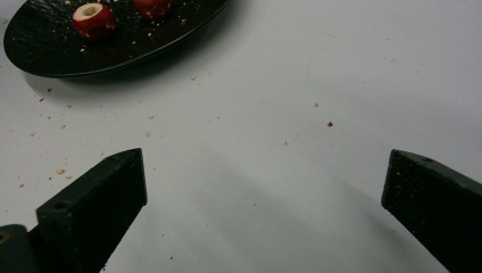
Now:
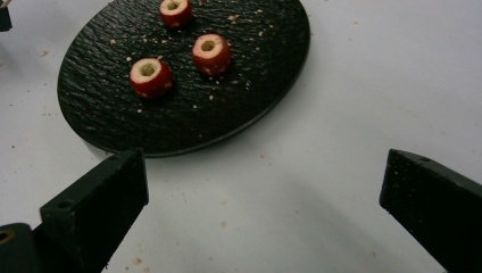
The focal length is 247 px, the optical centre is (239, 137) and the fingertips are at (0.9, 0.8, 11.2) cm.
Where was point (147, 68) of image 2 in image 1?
[91, 11]
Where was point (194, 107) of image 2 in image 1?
[134, 43]
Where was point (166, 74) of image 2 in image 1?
[108, 15]
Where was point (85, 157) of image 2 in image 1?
[28, 96]
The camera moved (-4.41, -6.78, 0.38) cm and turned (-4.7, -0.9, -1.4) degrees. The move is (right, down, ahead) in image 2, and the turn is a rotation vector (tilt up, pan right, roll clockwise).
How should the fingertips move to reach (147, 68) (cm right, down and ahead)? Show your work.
In image 1: (91, 11)
Lens distortion: small
Corrected for the turn = (91, 11) rotated by (4.7, 0.9, 1.4) degrees = (93, -18)
Parallax in y = -18 - 68 = -86 px
Pixels from centre = -18 - 137 = -155 px
Depth = (focal length * move down - pixels from centre * move ahead) / parallax = (247 * (-6.78) - (-155) * 0.38) / (-86) = (-1674.66 - (-58.9)) / (-86) = -1615.76 / (-86) = 18.8 cm
Right of the camera = (x - centre x) * depth / focal length = (147 - 239) * 18.8 / 247 = -7.0 cm
Down from the camera = (y - centre y) * depth / focal length = (68 - 137) * 18.8 / 247 = -5.3 cm
Offset = (right, down, depth) - fingertips = (-7.0, -5.3, 18.8) - (0.9, 0.8, 11.2) = (-7.9, -6.1, 7.6) cm
Between the fingers? no
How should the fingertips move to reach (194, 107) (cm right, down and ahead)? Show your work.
In image 1: (134, 43)
Lens distortion: small
Corrected for the turn = (134, 43) rotated by (4.7, 0.9, 1.4) degrees = (138, 17)
Parallax in y = 17 - 107 = -90 px
Pixels from centre = 17 - 137 = -120 px
Depth = (focal length * move down - pixels from centre * move ahead) / parallax = (247 * (-6.78) - (-120) * 0.38) / (-90) = (-1674.66 - (-45.6)) / (-90) = -1629.06 / (-90) = 18.1 cm
Right of the camera = (x - centre x) * depth / focal length = (194 - 239) * 18.1 / 247 = -3.3 cm
Down from the camera = (y - centre y) * depth / focal length = (107 - 137) * 18.1 / 247 = -2.2 cm
Offset = (right, down, depth) - fingertips = (-3.3, -2.2, 18.1) - (0.9, 0.8, 11.2) = (-4.2, -3.0, 6.9) cm
Between the fingers? no
